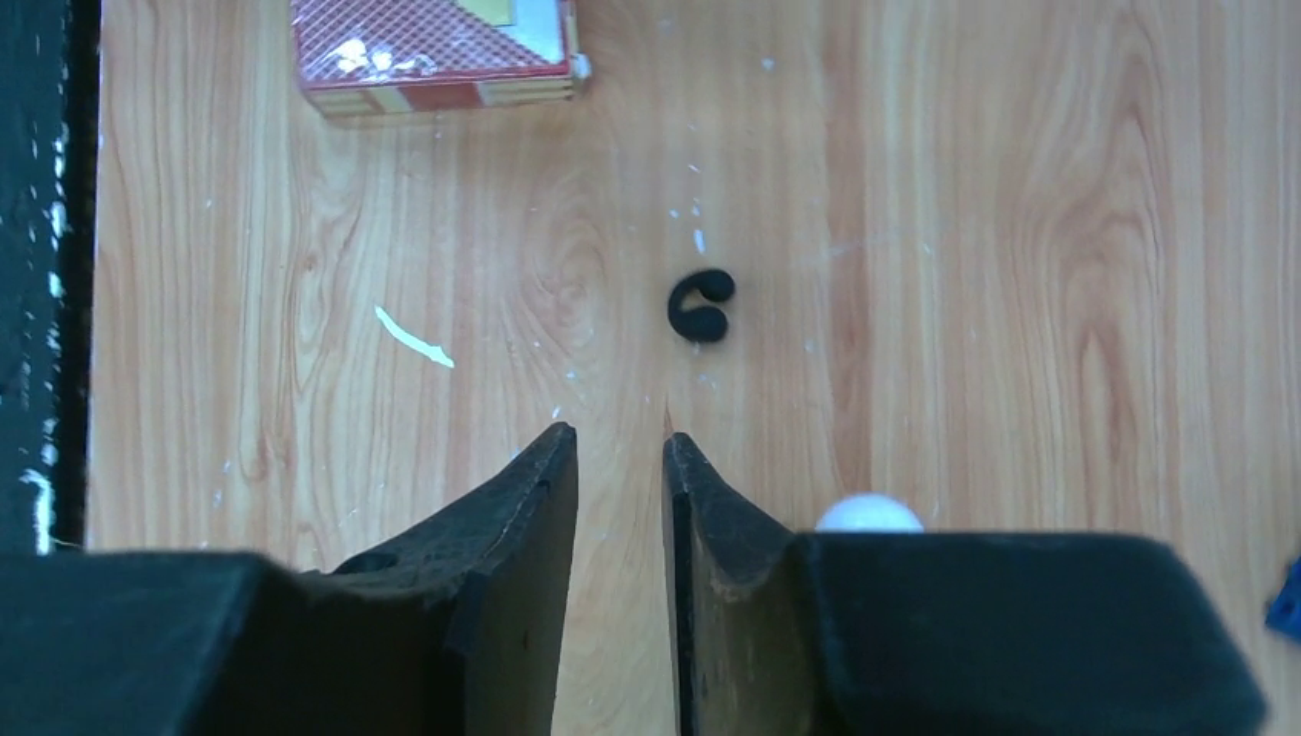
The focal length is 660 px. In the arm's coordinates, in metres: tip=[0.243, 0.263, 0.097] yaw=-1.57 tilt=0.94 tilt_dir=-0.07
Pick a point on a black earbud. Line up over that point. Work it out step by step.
Black earbud: pixel (697, 322)
Going straight down, the gripper lands at: (607, 429)
Gap right in the image ≈ 0.031 m
Gap up in the image ≈ 0.037 m
Image right, in the arm's axes = (cos(yaw), sin(yaw)) = (cos(-1.57), sin(-1.57)) = (0.001, -1.000)
Image up, in the arm's axes = (-sin(yaw), cos(yaw)) = (1.000, 0.001)
Move = gap right × image right + gap up × image up = 0.031 × (0.001, -1.000) + 0.037 × (1.000, 0.001) = (0.037, -0.031) m
Target = tip + move = (0.243, 0.263) + (0.037, -0.031) = (0.280, 0.232) m
Distance to move = √(0.037² + (-0.031)²) = 0.048 m
Already lined up (within 0.02 m)? 0.048 ≥ 0.02, so no
